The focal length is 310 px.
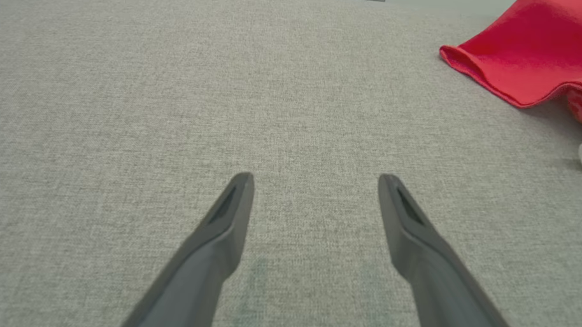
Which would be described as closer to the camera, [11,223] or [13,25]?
[11,223]

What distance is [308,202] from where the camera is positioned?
6.07 inches

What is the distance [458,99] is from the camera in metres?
0.215

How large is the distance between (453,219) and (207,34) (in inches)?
8.86

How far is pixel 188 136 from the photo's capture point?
177 mm

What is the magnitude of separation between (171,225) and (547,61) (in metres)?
0.285

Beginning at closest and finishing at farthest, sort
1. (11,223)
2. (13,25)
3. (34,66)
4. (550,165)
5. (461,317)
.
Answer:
(461,317) < (11,223) < (550,165) < (34,66) < (13,25)

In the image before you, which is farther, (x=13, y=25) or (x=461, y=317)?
(x=13, y=25)

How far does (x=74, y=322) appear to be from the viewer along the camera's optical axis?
117mm

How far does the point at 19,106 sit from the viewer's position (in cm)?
18.6

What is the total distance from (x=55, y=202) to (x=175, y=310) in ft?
0.389

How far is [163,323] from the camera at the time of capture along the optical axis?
0.062 m

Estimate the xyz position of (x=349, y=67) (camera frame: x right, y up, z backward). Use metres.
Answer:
(0.046, 0.074, -0.235)

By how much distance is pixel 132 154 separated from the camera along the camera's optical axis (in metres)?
0.166

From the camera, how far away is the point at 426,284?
69mm

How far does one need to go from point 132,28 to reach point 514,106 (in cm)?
30.3

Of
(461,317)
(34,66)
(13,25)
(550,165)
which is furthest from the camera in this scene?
(13,25)

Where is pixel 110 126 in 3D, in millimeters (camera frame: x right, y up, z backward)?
(-101, 21, -178)

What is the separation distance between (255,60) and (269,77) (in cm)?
2.4

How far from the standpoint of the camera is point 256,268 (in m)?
0.133

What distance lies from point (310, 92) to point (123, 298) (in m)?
0.155

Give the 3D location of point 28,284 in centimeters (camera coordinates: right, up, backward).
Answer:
(-10.4, -4.8, -12.4)
